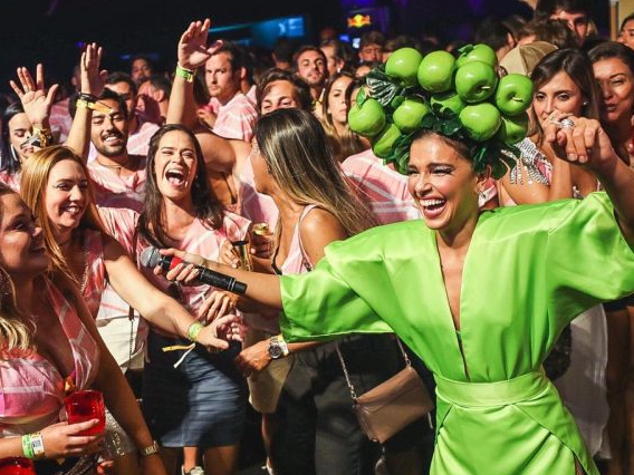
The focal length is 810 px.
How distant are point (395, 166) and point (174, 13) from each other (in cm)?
1379

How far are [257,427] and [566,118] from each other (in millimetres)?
3479

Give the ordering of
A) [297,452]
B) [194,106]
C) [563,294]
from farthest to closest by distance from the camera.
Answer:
[194,106] > [297,452] > [563,294]

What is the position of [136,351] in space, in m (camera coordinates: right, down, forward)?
(-0.87, 0.55, 3.86)

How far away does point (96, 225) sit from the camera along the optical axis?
137 inches

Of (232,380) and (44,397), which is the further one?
(232,380)

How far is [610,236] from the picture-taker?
224cm

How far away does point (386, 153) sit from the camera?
2.67 metres

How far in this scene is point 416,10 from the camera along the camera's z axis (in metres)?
14.8

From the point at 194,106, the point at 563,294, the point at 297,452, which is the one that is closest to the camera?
the point at 563,294

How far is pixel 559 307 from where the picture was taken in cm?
240

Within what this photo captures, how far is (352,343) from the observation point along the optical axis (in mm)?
3277

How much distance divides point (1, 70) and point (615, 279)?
51.9ft

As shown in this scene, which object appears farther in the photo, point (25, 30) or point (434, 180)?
point (25, 30)

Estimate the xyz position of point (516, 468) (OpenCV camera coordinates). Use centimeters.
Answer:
(58, 67, 238)

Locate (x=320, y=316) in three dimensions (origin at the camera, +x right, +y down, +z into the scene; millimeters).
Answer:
(12, 258, 2665)

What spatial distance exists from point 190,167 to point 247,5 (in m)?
12.0

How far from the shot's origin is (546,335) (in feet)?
7.92

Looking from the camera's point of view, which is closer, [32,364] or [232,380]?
[32,364]

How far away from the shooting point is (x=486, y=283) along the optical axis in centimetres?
236

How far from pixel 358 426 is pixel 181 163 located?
152 cm

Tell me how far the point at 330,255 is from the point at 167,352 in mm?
1305

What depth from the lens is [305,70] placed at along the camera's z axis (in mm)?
7463
